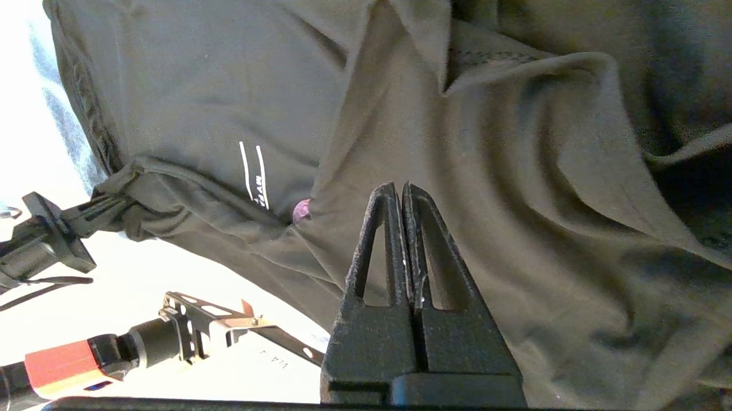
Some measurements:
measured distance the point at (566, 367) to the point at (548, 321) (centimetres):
2
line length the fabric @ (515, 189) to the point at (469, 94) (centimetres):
4
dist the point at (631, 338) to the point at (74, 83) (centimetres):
55
